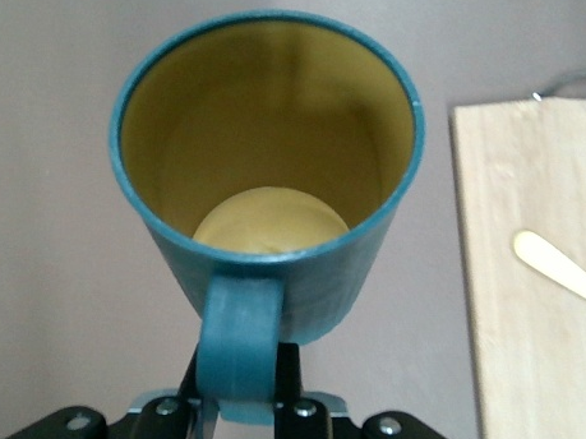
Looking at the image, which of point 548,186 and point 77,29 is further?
point 77,29

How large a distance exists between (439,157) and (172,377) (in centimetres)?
29.2

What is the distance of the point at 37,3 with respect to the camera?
432mm

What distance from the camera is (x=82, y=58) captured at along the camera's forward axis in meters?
0.430

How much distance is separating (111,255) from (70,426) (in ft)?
1.113

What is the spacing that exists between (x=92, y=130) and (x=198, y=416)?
36.4 cm

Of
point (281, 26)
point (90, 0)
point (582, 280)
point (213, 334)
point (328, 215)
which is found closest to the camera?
point (213, 334)

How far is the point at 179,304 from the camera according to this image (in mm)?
425

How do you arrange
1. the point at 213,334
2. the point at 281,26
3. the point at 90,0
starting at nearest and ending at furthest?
the point at 213,334 < the point at 281,26 < the point at 90,0

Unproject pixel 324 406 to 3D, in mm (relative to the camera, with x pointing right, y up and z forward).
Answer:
(8, -46, 123)

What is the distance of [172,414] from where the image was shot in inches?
4.58

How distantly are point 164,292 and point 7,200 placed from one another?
0.546ft

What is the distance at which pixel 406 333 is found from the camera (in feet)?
1.354

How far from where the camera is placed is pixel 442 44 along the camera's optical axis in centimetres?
41.1

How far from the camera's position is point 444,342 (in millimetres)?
411

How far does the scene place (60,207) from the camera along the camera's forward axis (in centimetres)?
43.1

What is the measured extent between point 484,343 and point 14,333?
15.80 inches

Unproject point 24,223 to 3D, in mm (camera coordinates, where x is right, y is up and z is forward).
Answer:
(-240, -4, 433)

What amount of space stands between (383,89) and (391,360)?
0.317 metres

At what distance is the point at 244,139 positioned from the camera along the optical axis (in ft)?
0.600

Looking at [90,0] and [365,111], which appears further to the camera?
[90,0]

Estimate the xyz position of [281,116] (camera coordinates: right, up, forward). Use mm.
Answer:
(-4, 36, 174)
